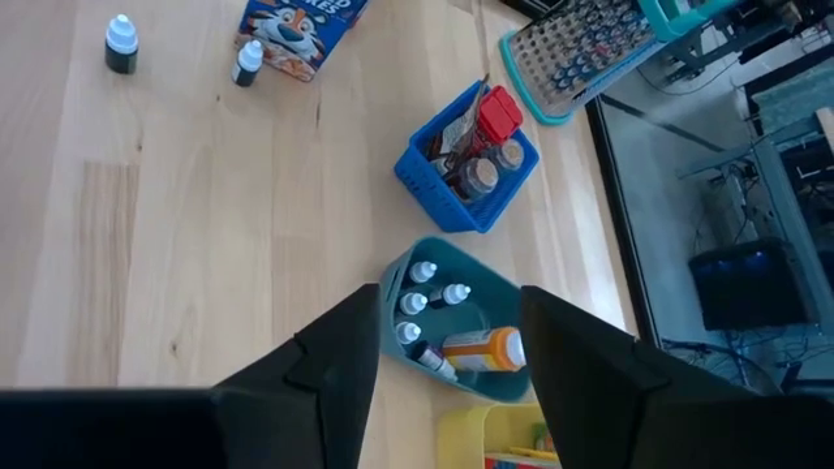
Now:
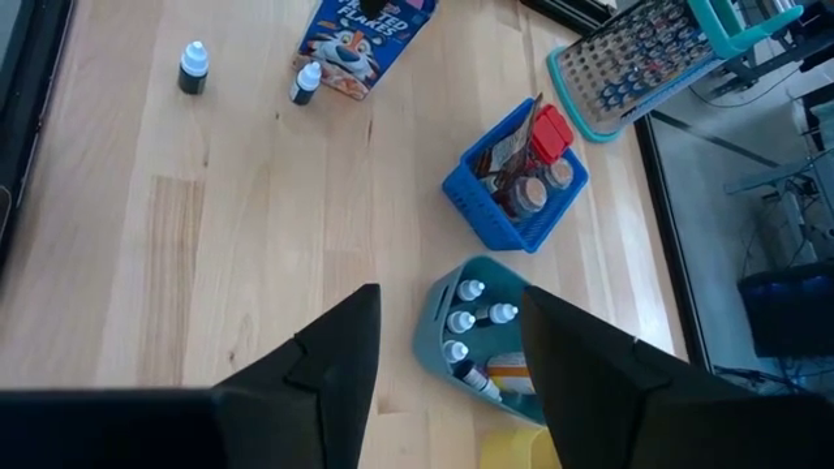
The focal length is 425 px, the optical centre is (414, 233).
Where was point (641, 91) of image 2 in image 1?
[590, 74]
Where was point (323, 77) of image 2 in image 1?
[267, 57]
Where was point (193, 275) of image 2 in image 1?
[129, 264]
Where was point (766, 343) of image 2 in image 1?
[714, 317]
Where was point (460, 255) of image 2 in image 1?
[412, 237]
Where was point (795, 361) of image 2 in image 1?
[739, 332]
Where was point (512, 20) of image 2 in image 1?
[464, 2]
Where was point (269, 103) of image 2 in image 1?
[208, 84]
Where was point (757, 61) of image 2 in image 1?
[704, 51]
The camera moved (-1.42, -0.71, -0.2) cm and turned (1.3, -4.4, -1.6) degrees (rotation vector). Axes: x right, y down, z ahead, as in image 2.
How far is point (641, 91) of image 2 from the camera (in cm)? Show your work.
Same point in image 1: (590, 74)
Lens distortion: small
Without the rotation = (590, 74) rotated by (-1.3, 4.4, 1.6) degrees = (632, 85)
Disparity in x = 632 - 641 = -9 px, too small to triangulate
Depth by eye: about 53.9 cm
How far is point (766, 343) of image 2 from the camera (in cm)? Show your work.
Same point in image 1: (714, 317)
Lens distortion: small
Without the rotation = (714, 317) rotated by (-1.3, 4.4, 1.6) degrees = (765, 342)
Disparity in x = 765 - 766 = -1 px, too small to triangulate
Depth by eye: about 241.5 cm
